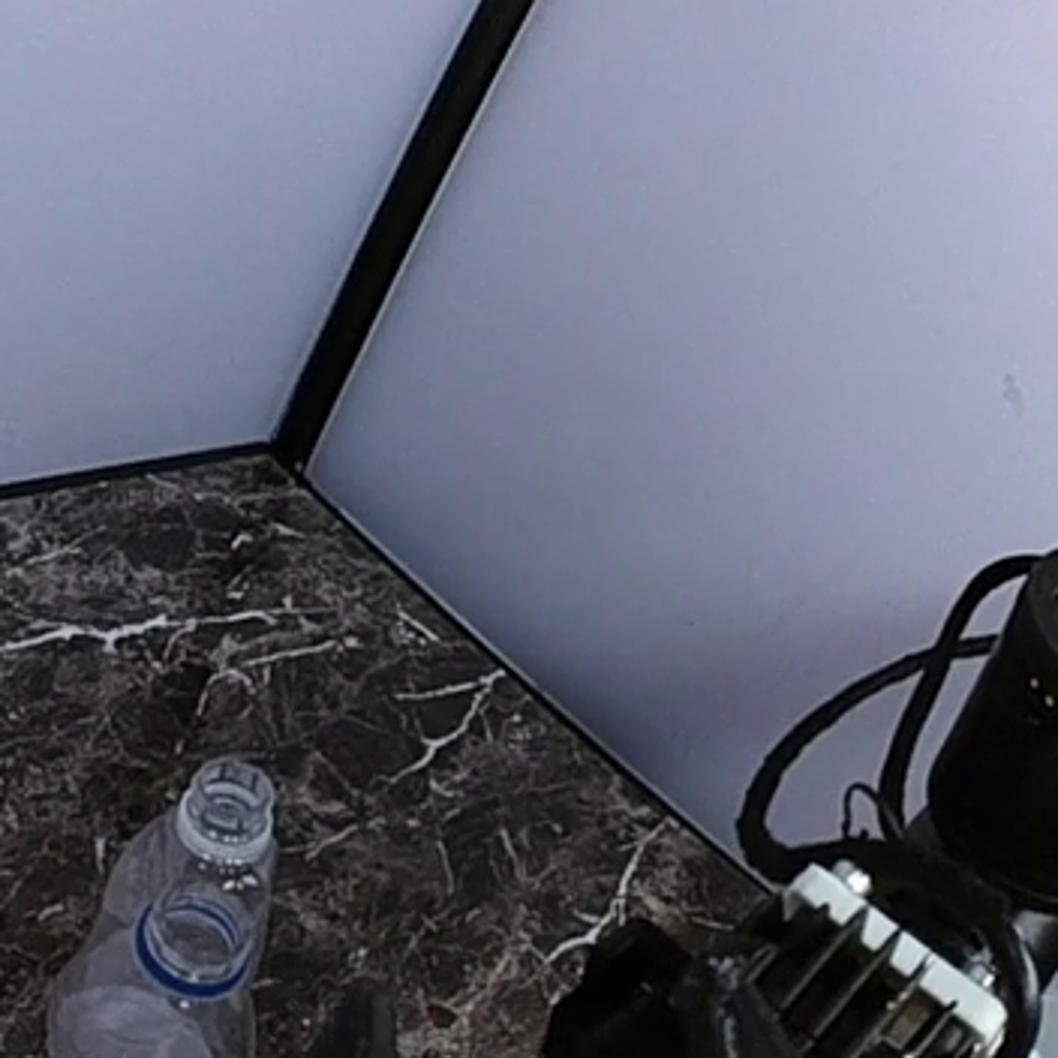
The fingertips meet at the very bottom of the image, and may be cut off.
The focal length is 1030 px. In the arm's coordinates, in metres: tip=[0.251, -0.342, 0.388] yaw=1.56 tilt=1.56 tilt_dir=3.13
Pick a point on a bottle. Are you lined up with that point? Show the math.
Bottle: pixel (151, 1026)
Going straight down, the gripper lands: below the image
Error right in the image ≈ -0.028 m
Error up in the image ≈ 0.091 m
Image right, in the arm's axes = (cos(yaw), sin(yaw)) = (cos(1.56), sin(1.56)) = (0.011, 1.000)
Image up, in the arm's axes = (-sin(yaw), cos(yaw)) = (-1.000, 0.011)
Move = error right * image right + error up * image up = -0.028 * (0.011, 1.000) + 0.091 * (-1.000, 0.011) = (-0.091, -0.027) m
Target = tip + move = (0.251, -0.342) + (-0.091, -0.027) = (0.160, -0.369) m
Length of the move = sqrt((-0.091)^2 + (-0.027)^2) = 0.095 m
Lined up (within 0.02 m)? 0.095 >= 0.02, so no
